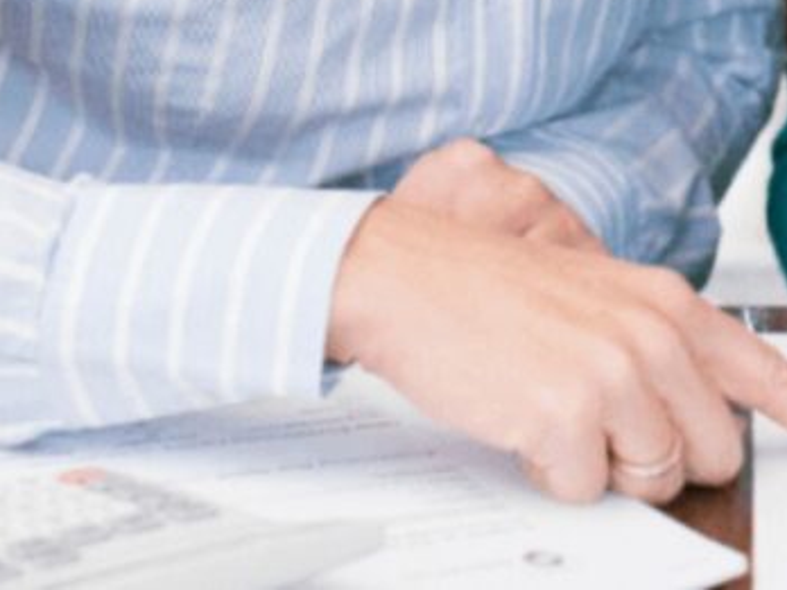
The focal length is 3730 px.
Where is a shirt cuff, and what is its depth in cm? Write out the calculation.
Location: (191, 297)
Opposite edges: (44, 344), (376, 195)
Size in the image = √((376 − 44)² + (344 − 195)²) = 364 px
Actual size ≈ 12.2 cm
Distance = focal length × actual size ÷ size in the image = 3730 × 12.2 ÷ 364 = 125.0 cm
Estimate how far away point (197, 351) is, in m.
1.25
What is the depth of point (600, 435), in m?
1.20
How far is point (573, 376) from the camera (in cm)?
119.9
